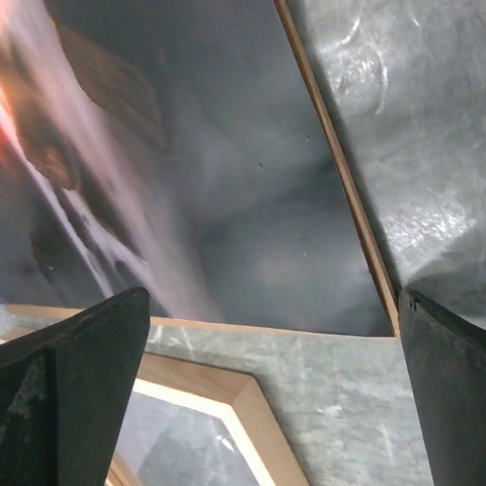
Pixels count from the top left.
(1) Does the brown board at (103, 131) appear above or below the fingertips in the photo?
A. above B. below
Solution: A
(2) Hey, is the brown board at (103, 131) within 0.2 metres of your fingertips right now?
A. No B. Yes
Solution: B
